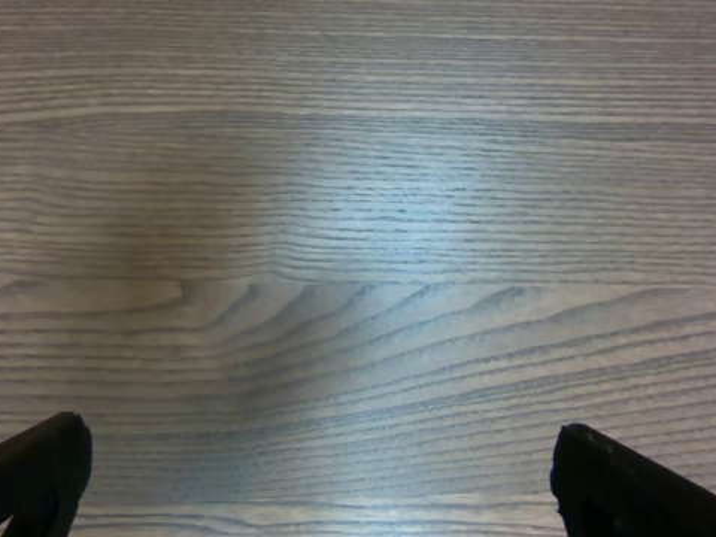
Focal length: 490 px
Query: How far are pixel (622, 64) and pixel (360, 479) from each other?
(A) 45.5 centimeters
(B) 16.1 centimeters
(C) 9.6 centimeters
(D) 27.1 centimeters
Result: (D)
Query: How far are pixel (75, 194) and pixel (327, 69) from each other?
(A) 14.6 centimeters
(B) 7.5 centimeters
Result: (A)
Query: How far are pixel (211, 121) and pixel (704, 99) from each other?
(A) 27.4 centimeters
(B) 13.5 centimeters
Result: (A)
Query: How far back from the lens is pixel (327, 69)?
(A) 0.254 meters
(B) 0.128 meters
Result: (A)
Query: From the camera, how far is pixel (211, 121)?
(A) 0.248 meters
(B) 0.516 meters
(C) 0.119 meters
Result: (A)
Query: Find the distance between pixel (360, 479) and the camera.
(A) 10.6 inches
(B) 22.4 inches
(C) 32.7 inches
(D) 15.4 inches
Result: (A)
